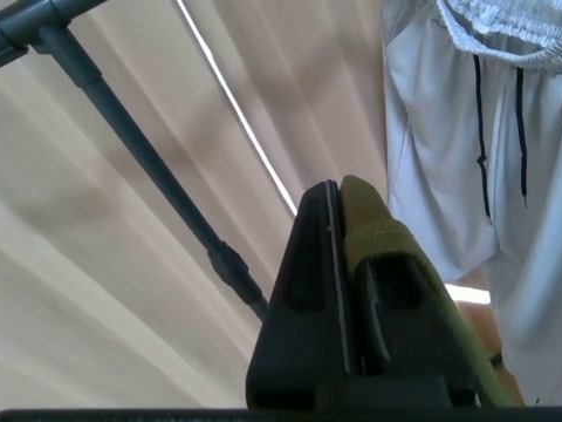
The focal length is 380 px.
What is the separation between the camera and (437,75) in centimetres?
43.7

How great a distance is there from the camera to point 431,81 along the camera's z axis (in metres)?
0.444

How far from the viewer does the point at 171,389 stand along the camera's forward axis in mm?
927

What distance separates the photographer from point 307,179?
0.659 metres

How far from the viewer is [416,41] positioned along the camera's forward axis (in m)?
0.431

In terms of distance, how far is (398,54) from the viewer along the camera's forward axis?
1.491ft
